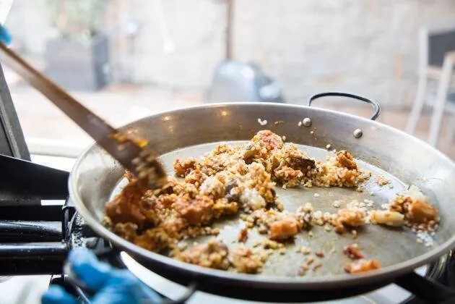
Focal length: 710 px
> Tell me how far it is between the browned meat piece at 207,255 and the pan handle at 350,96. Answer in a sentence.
The browned meat piece at 207,255 and the pan handle at 350,96 sit about 32.9 cm from each other.
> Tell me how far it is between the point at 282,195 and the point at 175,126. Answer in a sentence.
The point at 282,195 and the point at 175,126 sit about 19.2 cm from each other.
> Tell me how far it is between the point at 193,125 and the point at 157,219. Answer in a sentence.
The point at 193,125 and the point at 157,219 sit about 22.3 cm from each other.
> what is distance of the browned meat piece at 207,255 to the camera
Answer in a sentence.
Looking through the camera, the browned meat piece at 207,255 is about 70.4 cm away.
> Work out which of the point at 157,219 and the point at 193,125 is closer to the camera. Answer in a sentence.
Looking at the point at 157,219 and the point at 193,125, what sits nearer the lens is the point at 157,219.
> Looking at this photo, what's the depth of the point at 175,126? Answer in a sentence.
The distance from the camera to the point at 175,126 is 94.9 cm.
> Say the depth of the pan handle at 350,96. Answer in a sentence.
Relative to the camera, the pan handle at 350,96 sits at a depth of 91.7 cm.
